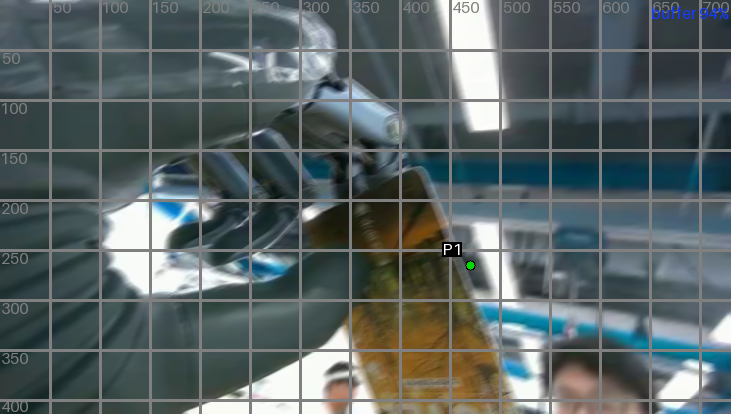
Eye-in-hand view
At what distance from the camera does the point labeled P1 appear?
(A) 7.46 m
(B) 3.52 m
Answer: B
